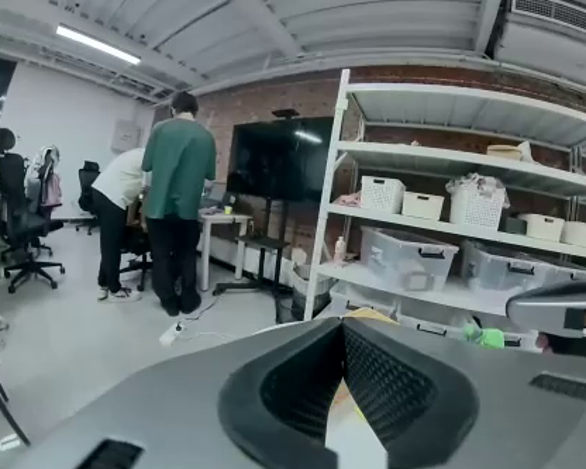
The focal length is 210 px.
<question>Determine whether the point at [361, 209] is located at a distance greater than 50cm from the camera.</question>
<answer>yep</answer>
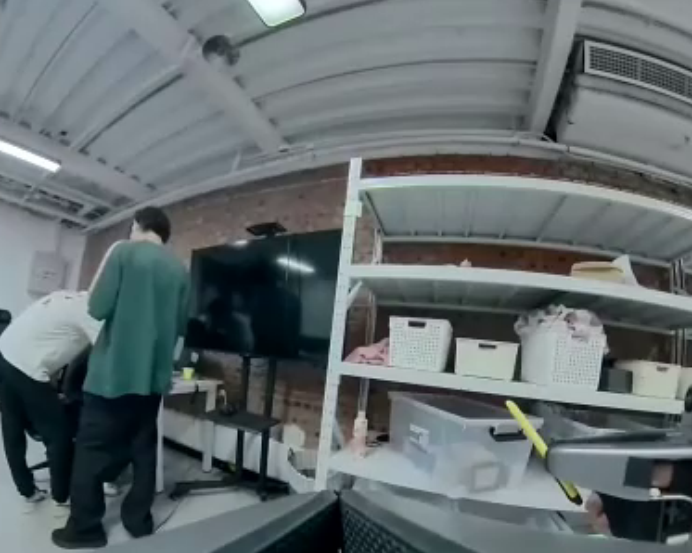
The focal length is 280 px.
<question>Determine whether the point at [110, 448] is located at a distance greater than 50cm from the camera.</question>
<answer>yep</answer>
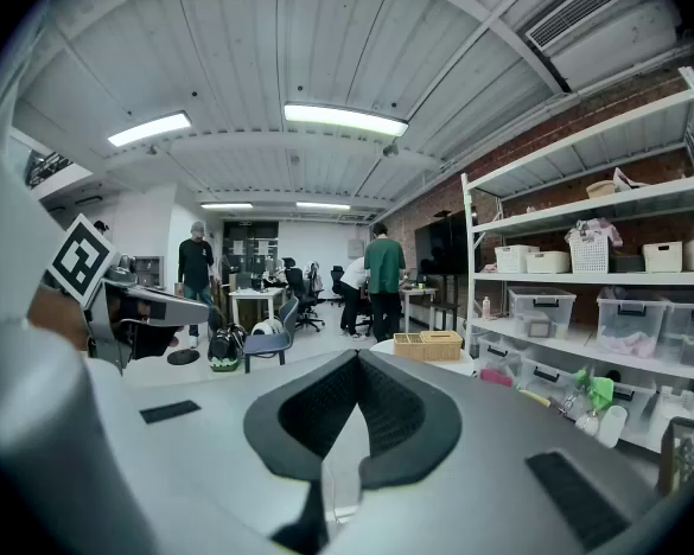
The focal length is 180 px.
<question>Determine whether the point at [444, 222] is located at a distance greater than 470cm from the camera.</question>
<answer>nope</answer>
